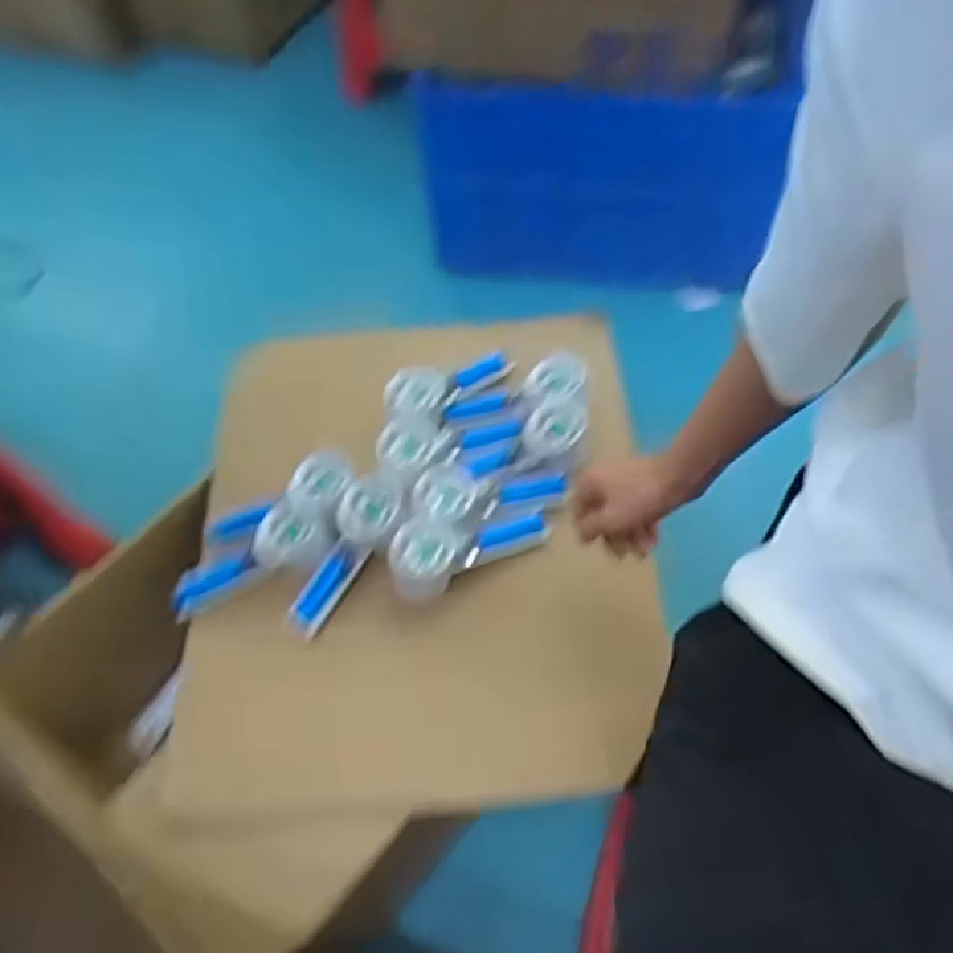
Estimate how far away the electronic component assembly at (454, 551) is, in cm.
78.6
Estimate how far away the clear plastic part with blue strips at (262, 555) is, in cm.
78.7
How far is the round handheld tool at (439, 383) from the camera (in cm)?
89.4
